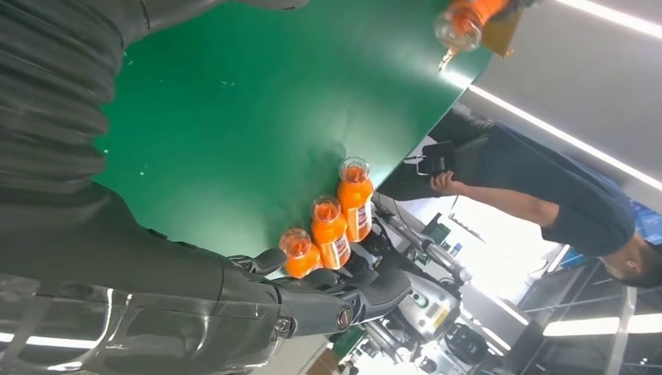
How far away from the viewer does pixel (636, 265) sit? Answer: about 119 centimetres
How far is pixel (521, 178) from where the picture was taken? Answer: about 123 centimetres
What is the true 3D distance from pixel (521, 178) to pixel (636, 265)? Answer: about 50 centimetres
